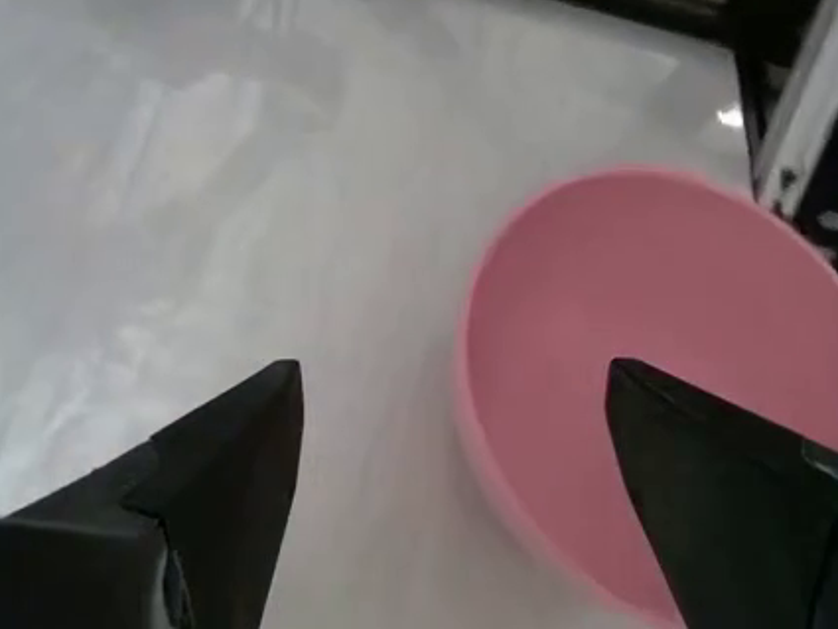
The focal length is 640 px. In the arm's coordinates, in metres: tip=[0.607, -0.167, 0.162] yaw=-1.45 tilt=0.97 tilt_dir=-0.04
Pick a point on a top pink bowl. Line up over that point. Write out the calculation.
Top pink bowl: pixel (641, 267)
Where the gripper would land: (329, 560)
Offset right in the image: about 0.117 m
Offset up in the image: about 0.111 m
Image right, in the arm's axes = (cos(yaw), sin(yaw)) = (cos(-1.45), sin(-1.45)) = (0.121, -0.993)
Image up, in the arm's axes = (-sin(yaw), cos(yaw)) = (0.993, 0.121)
Move = offset right * image right + offset up * image up = 0.117 * (0.121, -0.993) + 0.111 * (0.993, 0.121) = (0.124, -0.103) m
Target = tip + move = (0.607, -0.167) + (0.124, -0.103) = (0.731, -0.270) m
Distance to move = sqrt(0.124^2 + (-0.103)^2) = 0.161 m
Already lined up (within 0.02 m)? 0.161 >= 0.02, so no
